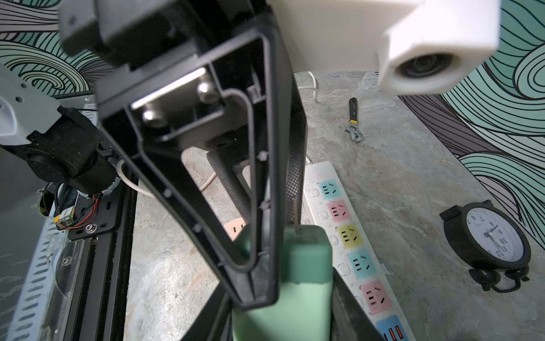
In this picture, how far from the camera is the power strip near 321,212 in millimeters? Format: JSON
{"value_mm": 338}
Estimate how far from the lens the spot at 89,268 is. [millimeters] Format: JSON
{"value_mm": 304}
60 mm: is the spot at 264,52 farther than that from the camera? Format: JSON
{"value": false}
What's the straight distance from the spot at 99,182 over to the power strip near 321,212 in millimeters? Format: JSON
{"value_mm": 399}
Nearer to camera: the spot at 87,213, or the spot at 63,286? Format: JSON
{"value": "spot at 63,286"}
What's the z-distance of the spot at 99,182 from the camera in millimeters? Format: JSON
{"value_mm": 341}
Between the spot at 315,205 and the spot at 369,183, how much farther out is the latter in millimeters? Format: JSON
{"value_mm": 66}
